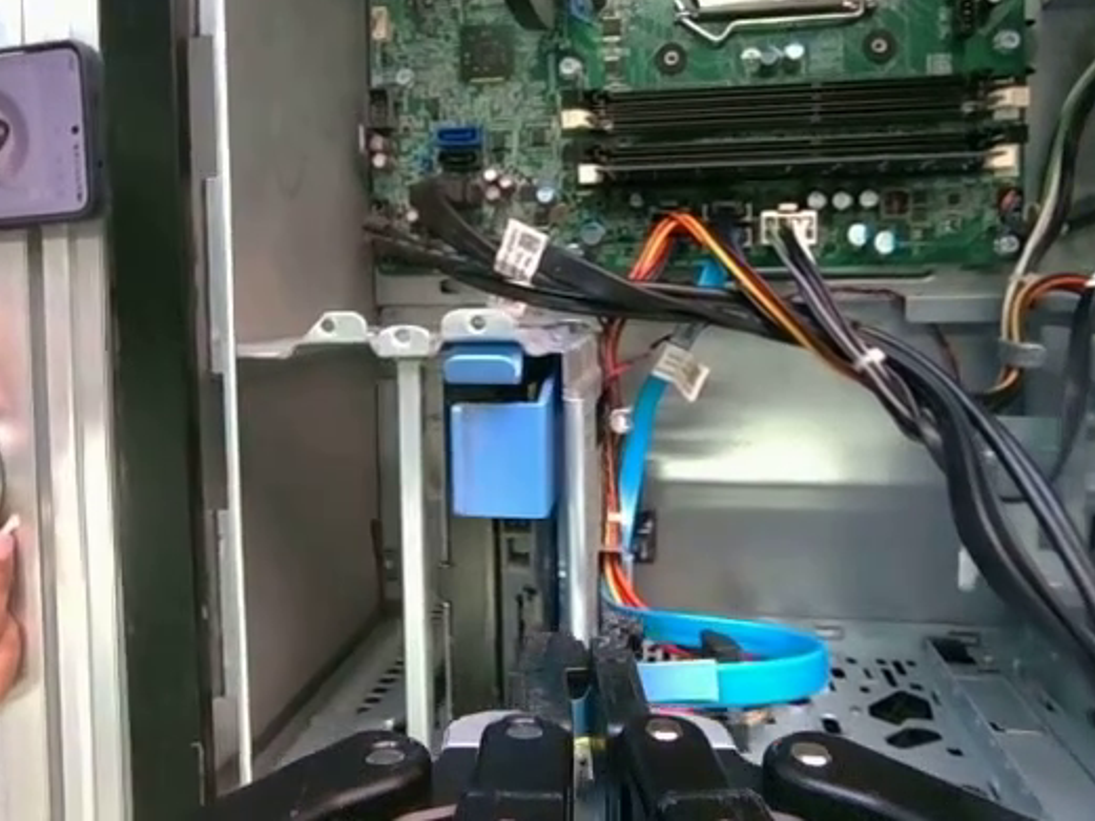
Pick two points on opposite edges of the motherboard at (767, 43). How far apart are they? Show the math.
True size ≈ 24.3 cm
Opposite edges: (370, 43), (1028, 43)
Apparent size = 1028 − 370 = 658 px
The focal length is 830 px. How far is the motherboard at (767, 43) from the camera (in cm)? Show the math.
Distance from the camera = focal length × true size ÷ apparent size = 830 × 24.3 ÷ 658 = 30.7 cm
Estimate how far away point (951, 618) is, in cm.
32.3
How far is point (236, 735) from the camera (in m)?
0.194
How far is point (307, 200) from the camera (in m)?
0.284
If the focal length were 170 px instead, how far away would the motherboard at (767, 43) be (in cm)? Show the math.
Distance from the camera = focal length × true size ÷ apparent size = 170 × 24.3 ÷ 658 = 6.3 cm
